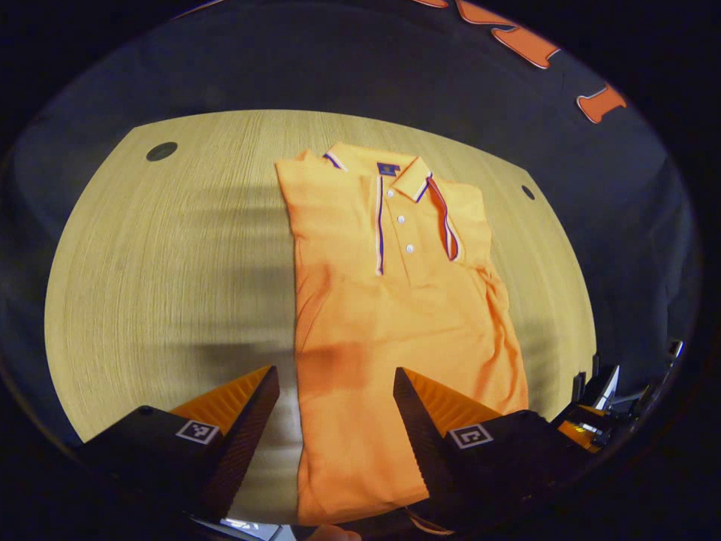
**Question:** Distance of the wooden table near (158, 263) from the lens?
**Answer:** 19.2cm

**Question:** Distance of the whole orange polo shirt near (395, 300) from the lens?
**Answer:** 25.4cm

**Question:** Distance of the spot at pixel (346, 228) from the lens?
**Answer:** 27.3cm

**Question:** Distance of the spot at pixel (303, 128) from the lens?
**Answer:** 35.7cm

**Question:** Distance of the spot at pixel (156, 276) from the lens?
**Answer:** 18.6cm

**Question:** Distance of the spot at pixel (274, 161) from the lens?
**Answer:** 30.0cm

